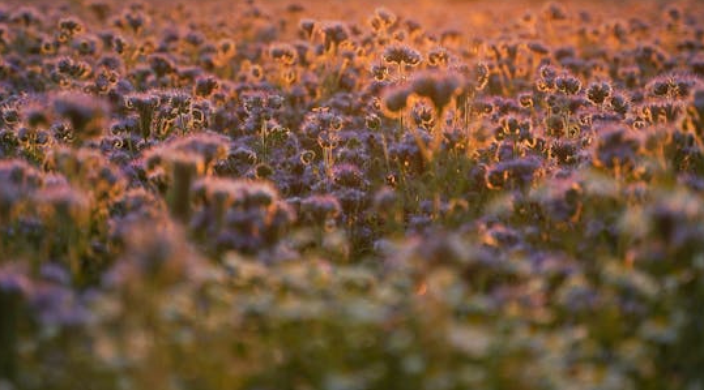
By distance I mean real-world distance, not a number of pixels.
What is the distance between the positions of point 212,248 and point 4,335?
148 cm

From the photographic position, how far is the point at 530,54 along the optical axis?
47.7 feet

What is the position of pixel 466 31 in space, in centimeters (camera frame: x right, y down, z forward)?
(249, -353, 1939)

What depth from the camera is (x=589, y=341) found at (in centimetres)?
423

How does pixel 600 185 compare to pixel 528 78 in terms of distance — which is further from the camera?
pixel 528 78

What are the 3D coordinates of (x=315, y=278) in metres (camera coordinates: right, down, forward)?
(-0.17, 0.39, 4.23)

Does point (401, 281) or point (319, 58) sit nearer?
point (401, 281)

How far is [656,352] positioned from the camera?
14.1ft

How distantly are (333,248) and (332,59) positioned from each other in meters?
7.22

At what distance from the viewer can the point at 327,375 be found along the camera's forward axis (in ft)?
12.2

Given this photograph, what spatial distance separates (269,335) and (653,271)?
214cm

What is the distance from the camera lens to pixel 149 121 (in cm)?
847

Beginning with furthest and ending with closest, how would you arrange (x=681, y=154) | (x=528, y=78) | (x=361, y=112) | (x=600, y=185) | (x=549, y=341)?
(x=528, y=78) > (x=361, y=112) > (x=681, y=154) > (x=600, y=185) > (x=549, y=341)

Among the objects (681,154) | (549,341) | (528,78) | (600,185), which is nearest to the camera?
(549,341)

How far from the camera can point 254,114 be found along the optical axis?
9.40 m

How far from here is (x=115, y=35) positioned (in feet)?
40.7

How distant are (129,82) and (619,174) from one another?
6575mm

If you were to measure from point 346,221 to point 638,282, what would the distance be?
10.9 ft

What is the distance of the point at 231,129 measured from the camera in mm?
10068

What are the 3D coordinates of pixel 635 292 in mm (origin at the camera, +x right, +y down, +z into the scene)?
(1346, 465, 4293)

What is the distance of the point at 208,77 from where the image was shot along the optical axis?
960 cm

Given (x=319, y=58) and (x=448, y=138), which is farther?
(x=319, y=58)

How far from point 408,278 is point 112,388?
5.21 ft
